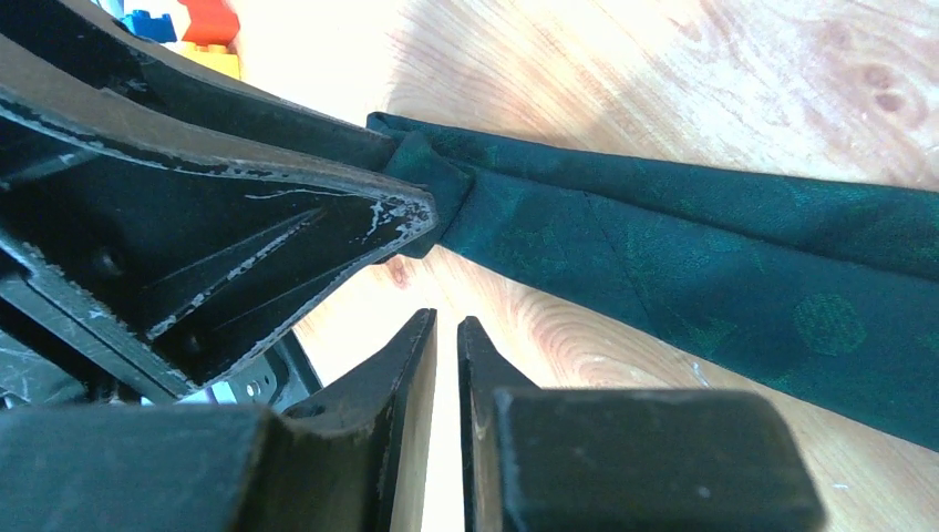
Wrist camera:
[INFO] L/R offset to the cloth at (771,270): Right 74 millimeters.
